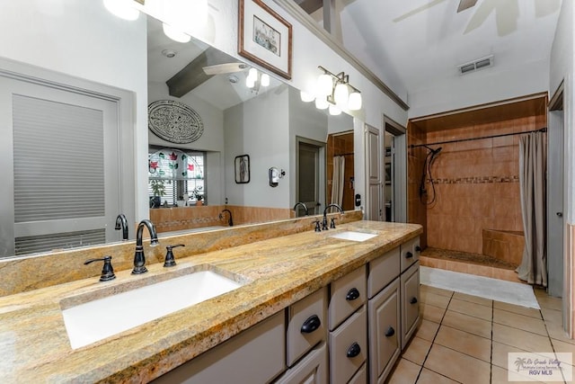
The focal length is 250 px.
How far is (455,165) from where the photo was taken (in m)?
4.13

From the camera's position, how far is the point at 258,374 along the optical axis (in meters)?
0.68

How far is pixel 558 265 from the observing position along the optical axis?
102 inches

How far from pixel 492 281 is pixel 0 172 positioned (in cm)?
417

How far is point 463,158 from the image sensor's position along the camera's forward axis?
4.06m

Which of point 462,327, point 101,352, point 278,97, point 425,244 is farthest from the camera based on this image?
point 425,244

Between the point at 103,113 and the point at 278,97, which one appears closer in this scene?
the point at 103,113

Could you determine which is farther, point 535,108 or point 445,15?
point 535,108

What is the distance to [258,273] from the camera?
0.90 m

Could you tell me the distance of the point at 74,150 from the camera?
0.90 meters

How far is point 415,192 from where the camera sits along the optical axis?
3963 millimetres

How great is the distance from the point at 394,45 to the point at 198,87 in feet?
7.35

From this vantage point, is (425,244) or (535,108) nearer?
(535,108)

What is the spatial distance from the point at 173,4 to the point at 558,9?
9.68 feet

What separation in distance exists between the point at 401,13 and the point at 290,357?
8.44 ft

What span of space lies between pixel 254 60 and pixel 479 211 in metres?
4.14

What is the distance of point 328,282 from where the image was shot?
930mm

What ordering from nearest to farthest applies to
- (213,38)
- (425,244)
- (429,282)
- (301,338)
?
(301,338)
(213,38)
(429,282)
(425,244)

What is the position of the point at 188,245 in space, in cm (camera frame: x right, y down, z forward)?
(-45, 24, 115)

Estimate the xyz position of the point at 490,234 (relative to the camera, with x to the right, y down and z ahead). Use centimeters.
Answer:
(295, 61, 369)

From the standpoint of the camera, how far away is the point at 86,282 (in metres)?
0.83

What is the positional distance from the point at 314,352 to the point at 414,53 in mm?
3033

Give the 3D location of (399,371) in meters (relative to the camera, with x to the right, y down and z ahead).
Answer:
(0.71, 1.14, 1.61)
